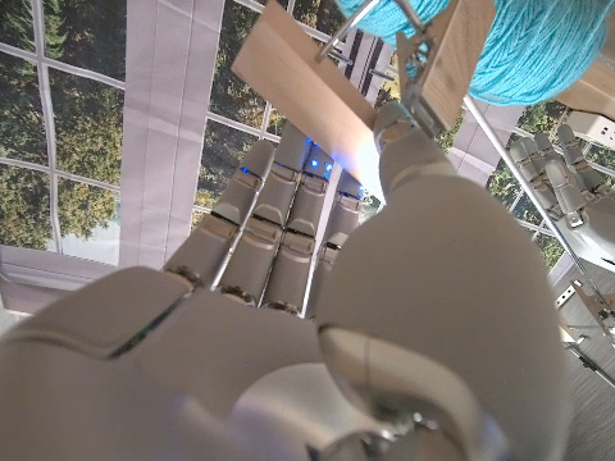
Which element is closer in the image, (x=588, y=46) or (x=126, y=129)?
(x=588, y=46)

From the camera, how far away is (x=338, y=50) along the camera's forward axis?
1.905 feet

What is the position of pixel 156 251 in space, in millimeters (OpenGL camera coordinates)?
(-375, -50, -724)

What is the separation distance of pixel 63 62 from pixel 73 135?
4.78 inches

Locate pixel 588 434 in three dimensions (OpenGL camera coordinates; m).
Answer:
(1.592, -1.069, -1.522)

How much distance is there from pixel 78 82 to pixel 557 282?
1.393m

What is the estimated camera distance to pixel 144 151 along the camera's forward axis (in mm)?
621

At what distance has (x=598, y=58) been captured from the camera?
399 mm

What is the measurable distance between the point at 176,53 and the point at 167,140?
0.154 meters

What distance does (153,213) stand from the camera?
26.82 inches

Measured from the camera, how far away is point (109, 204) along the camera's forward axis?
25.99 inches

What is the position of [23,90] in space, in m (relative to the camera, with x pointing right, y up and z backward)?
(-0.512, 0.234, -0.542)

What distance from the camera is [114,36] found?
53.2 cm

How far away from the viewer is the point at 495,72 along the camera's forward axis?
27.1 centimetres

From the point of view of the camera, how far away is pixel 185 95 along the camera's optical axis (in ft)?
1.924

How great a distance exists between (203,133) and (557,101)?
86.4 cm

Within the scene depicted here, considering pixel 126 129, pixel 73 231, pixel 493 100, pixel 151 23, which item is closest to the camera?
pixel 493 100

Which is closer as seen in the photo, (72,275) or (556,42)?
(556,42)

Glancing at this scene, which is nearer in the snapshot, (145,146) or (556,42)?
(556,42)

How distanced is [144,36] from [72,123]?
21.6cm

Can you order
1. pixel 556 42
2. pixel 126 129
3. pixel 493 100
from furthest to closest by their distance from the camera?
pixel 126 129 → pixel 493 100 → pixel 556 42

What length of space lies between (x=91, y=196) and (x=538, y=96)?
2.632ft

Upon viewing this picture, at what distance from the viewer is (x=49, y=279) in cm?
73.0
